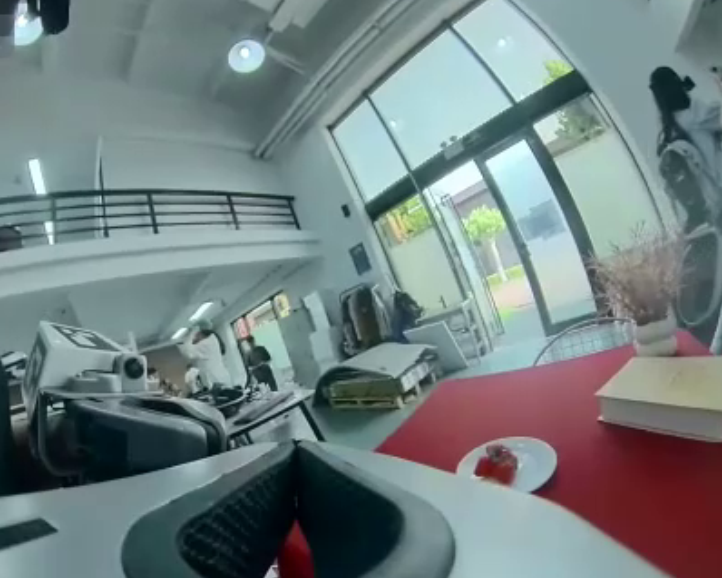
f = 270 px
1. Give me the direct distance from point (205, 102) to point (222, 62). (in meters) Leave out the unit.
0.94
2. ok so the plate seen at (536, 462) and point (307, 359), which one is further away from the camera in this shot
point (307, 359)
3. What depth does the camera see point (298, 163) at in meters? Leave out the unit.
4.79
